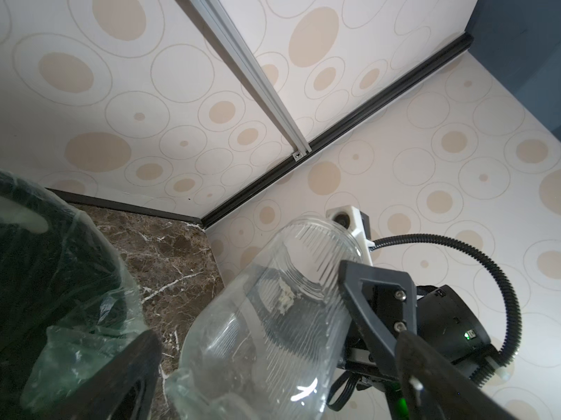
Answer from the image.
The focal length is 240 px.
Could you figure out which of the spot at x=18, y=12 and the spot at x=150, y=271 is farther away? Format: JSON
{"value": "spot at x=150, y=271"}
If I'm looking through this camera, how far away is the spot at x=369, y=124 in inches? Format: JSON
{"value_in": 28.8}
How far back from the lens is the spot at x=59, y=222 in inches? Format: JSON
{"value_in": 7.5}
Of the two, the spot at x=8, y=321 and the spot at x=443, y=139, which one is farther back? Format: JSON
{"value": "spot at x=443, y=139"}
The spot at x=262, y=167 — depth in inches? Format: JSON
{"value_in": 30.2}
Report the point-to-point distance between the spot at x=8, y=321 and the spot at x=369, y=124. (Unit: inches) Format: JSON
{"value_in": 32.2}
Give me the direct distance from the spot at x=150, y=271 to the spot at x=443, y=139. (Unit: inches) Format: JSON
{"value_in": 32.1}
